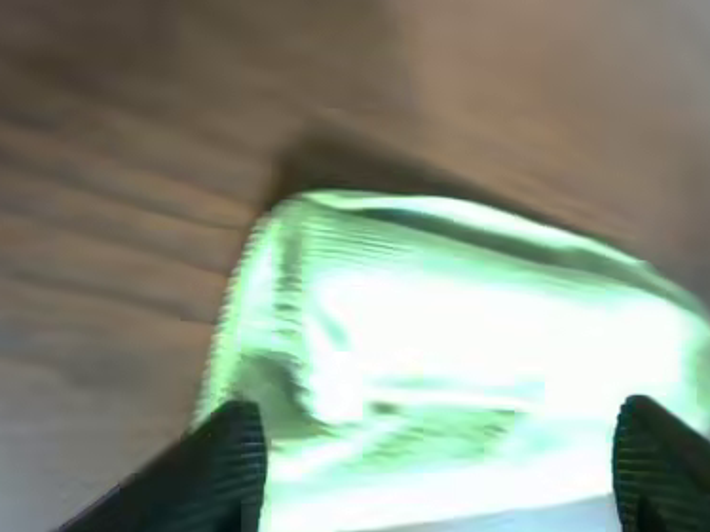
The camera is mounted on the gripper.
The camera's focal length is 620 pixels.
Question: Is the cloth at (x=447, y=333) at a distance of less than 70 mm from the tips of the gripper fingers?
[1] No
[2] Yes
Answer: 1

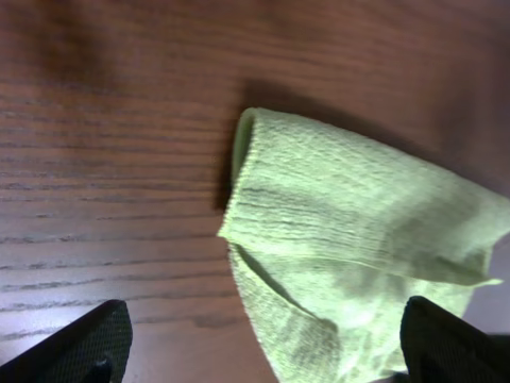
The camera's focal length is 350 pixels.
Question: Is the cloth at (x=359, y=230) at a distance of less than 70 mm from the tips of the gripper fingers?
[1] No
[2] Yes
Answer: 1

